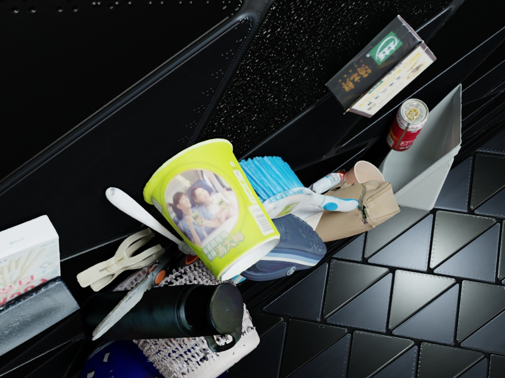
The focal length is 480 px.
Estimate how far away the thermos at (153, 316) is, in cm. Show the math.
Edge pixels: (81, 310), (243, 312)
Actual size across the view ≈ 20.9 cm
Apparent size = √((243 − 81)² + (312 − 310)²) = 162 px
Depth = focal length × actual size / apparent size = 480 × 20.9 / 162 = 61.9 cm
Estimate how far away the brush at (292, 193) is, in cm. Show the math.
Edge pixels: (247, 158), (344, 212)
Actual size across the view ≈ 16.3 cm
Apparent size = √((344 − 247)² + (212 − 158)²) = 111 px
Depth = focal length × actual size / apparent size = 480 × 16.3 / 111 = 70.5 cm
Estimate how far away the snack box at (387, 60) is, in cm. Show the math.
Edge pixels: (340, 104), (419, 35)
Actual size across the view ≈ 12.4 cm
Apparent size = √((419 − 340)² + (104 − 35)²) = 105 px
Depth = focal length × actual size / apparent size = 480 × 12.4 / 105 = 56.7 cm
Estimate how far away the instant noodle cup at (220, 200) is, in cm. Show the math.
Edge pixels: (176, 154), (254, 264)
Actual size across the view ≈ 14.5 cm
Apparent size = √((254 − 176)² + (264 − 154)²) = 135 px
Depth = focal length × actual size / apparent size = 480 × 14.5 / 135 = 51.6 cm
